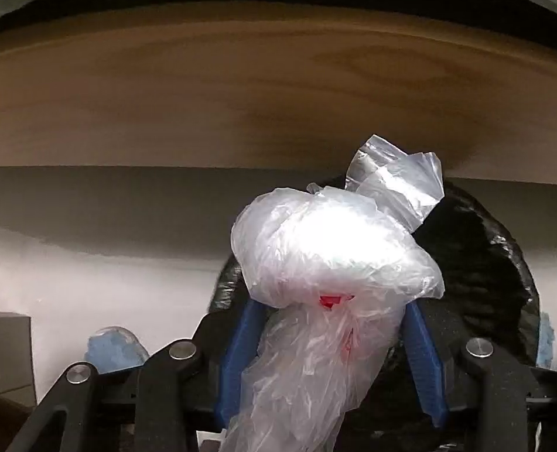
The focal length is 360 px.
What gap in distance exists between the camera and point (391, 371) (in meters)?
0.420

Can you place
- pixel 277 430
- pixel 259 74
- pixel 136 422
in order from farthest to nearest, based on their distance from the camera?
pixel 259 74
pixel 277 430
pixel 136 422

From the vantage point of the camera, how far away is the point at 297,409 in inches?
3.33

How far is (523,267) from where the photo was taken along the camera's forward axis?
10.20 inches

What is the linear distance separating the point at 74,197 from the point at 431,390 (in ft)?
2.064

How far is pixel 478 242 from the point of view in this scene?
0.281 meters

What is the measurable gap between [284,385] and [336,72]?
0.131 metres

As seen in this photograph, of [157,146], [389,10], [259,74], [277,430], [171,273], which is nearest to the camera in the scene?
[277,430]

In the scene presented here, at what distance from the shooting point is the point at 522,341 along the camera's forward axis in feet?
0.822

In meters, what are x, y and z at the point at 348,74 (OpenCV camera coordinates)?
(0.031, -0.070, 0.153)

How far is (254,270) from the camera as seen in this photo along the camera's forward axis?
9.3cm

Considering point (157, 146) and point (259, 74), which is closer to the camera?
point (259, 74)

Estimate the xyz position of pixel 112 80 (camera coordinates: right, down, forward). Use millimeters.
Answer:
(-88, -72, 161)

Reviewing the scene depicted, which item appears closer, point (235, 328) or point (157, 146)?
point (235, 328)

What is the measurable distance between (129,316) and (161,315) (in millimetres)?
55

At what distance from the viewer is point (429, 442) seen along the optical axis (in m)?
0.263

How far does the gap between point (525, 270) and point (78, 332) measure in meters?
0.614

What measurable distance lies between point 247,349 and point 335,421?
0.107 feet

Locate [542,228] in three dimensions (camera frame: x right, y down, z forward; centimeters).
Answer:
(47.0, 1.4, 52.1)

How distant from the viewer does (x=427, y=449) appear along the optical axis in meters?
0.253

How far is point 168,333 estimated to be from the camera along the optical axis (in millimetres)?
512

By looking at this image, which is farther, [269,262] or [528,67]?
[528,67]

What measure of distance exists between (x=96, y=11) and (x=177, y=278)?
1.458 feet
